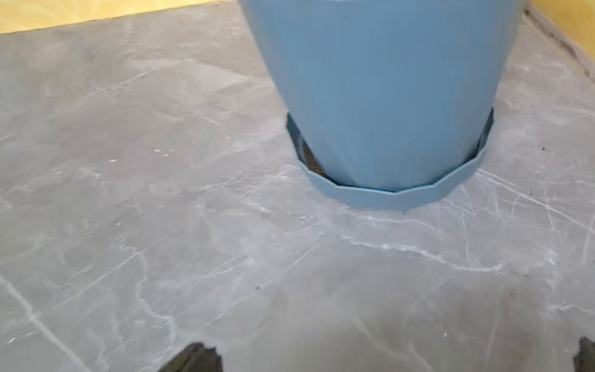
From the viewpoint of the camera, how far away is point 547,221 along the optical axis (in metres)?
0.183

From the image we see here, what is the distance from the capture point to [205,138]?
0.934 feet

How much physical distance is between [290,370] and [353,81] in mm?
117

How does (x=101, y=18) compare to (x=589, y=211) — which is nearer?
(x=589, y=211)

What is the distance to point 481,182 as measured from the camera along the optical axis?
0.680 ft

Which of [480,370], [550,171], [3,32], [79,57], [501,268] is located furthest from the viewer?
[3,32]

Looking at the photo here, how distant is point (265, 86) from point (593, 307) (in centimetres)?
25.6

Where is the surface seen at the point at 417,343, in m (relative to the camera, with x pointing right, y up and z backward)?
(0.054, -0.065, -0.166)

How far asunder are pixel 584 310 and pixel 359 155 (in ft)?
0.405

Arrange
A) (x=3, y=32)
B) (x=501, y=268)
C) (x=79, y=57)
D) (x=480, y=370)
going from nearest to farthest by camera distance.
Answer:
(x=480, y=370) < (x=501, y=268) < (x=79, y=57) < (x=3, y=32)

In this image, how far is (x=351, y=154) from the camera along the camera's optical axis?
7.05 inches

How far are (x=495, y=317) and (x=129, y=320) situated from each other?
0.568ft

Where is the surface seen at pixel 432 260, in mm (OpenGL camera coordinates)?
(70, -36, -187)

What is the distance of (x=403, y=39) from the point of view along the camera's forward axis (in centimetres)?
12.4

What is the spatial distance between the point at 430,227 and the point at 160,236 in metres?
0.151

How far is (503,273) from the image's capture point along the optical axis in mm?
173

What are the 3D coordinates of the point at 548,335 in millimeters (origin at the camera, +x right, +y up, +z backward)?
(110, -62, -152)

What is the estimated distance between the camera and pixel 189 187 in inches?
10.13

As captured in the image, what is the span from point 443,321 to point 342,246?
6.2 cm

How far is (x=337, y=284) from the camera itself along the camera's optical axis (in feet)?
0.632

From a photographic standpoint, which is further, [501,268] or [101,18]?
[101,18]

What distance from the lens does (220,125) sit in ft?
0.951

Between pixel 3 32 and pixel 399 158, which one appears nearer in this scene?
pixel 399 158
